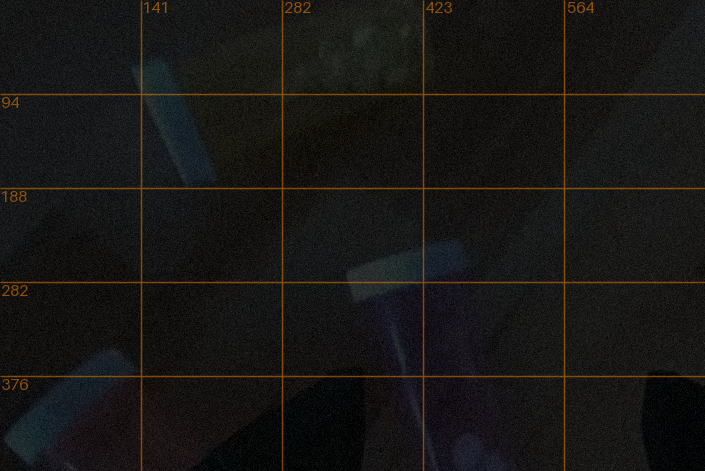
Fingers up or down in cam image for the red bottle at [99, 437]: Down
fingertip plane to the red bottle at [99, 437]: 4cm
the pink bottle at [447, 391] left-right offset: 1cm left
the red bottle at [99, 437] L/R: Left
